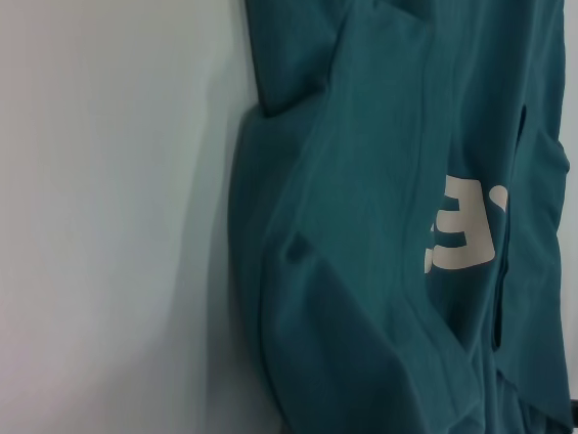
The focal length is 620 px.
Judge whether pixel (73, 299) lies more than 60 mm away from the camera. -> Yes.
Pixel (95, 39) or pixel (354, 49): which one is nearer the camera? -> pixel (95, 39)
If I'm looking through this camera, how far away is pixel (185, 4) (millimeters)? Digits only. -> 180
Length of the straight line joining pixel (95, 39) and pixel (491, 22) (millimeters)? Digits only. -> 309
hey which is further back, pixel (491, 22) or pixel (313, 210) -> pixel (491, 22)
